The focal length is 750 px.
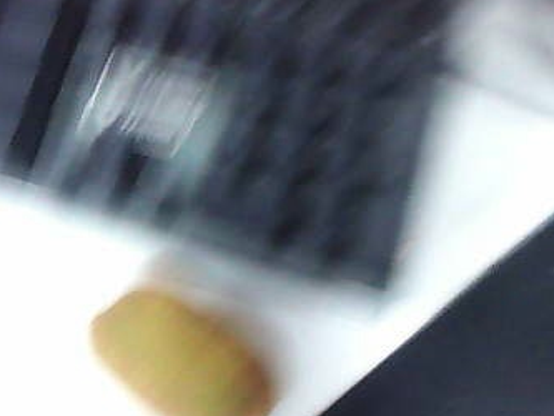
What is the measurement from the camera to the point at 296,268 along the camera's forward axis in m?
0.27

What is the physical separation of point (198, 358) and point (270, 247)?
0.05 meters

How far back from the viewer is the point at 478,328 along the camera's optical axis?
0.28m

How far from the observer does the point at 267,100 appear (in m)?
0.28

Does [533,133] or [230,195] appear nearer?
[230,195]

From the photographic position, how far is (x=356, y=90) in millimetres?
276

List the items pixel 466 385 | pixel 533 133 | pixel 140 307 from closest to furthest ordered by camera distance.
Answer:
pixel 140 307
pixel 466 385
pixel 533 133

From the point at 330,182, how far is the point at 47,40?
12.5cm

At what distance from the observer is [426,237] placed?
0.30 m

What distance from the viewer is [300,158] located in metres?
0.27

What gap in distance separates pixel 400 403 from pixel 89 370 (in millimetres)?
122

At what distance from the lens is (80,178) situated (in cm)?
28.9

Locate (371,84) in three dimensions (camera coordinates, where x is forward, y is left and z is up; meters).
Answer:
(0.275, -0.034, 0.044)

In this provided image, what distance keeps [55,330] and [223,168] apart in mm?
97

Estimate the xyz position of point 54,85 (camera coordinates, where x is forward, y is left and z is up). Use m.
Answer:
(0.297, 0.085, 0.046)

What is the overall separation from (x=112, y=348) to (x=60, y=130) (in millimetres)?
90

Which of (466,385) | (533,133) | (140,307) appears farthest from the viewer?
(533,133)

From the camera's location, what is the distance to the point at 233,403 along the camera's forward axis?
9.39 inches

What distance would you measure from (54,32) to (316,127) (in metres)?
0.11

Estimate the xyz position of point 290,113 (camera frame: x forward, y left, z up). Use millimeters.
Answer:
(278, -5, 34)

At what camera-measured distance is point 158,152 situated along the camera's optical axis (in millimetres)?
285

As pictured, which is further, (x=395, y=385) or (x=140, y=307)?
(x=395, y=385)
